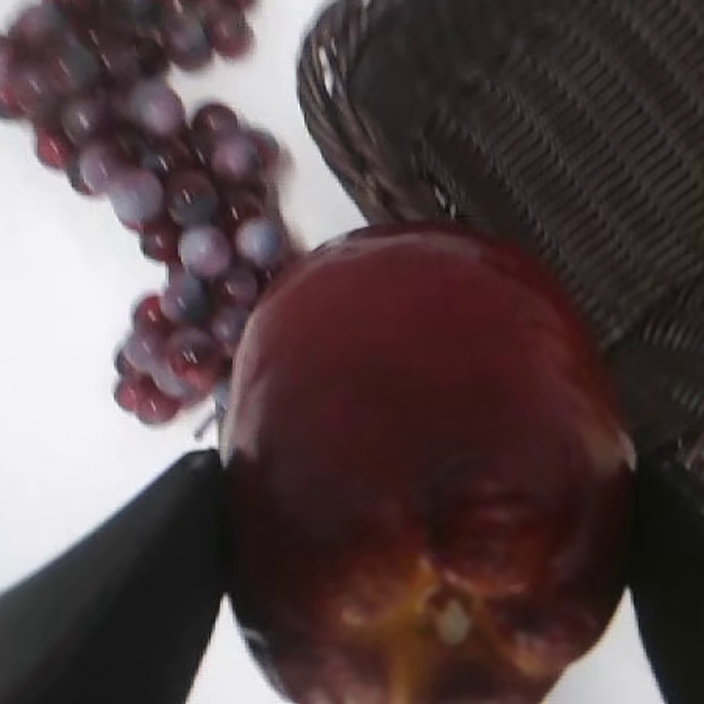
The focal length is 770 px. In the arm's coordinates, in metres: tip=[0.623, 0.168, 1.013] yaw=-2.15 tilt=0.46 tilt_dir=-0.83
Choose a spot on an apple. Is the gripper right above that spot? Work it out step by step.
Apple: pixel (426, 470)
Spot straight below the gripper: (425, 506)
Offset right in the image ≈ -0.004 m
Offset up in the image ≈ 0.009 m
Image right, in the arm's axes = (cos(yaw), sin(yaw)) = (cos(-2.15), sin(-2.15)) = (-0.547, -0.837)
Image up, in the arm's axes = (-sin(yaw), cos(yaw)) = (0.837, -0.547)
Move = offset right × image right + offset up × image up = -0.004 × (-0.547, -0.837) + 0.009 × (0.837, -0.547) = (0.010, -0.002) m
Goal = tip + move = (0.623, 0.168) + (0.010, -0.002) = (0.633, 0.166) m
Length of the move = √(0.010² + (-0.002)²) = 0.010 m
Lined up (within 0.02 m)? 0.010 < 0.02, so yes
